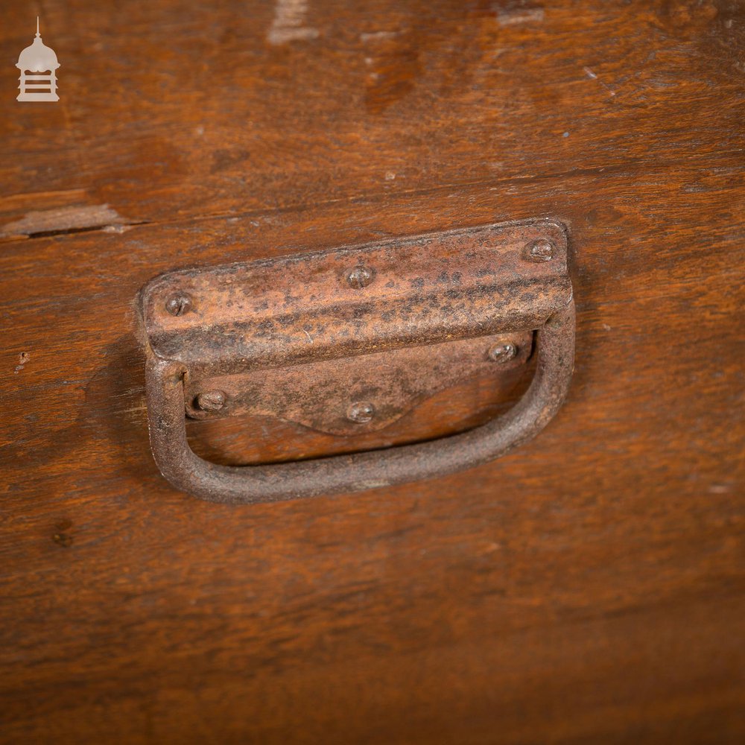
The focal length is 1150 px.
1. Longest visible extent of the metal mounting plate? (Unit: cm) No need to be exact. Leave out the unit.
10
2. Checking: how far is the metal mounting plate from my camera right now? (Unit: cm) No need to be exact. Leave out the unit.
27
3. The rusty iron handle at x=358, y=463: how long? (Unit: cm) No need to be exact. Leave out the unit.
10
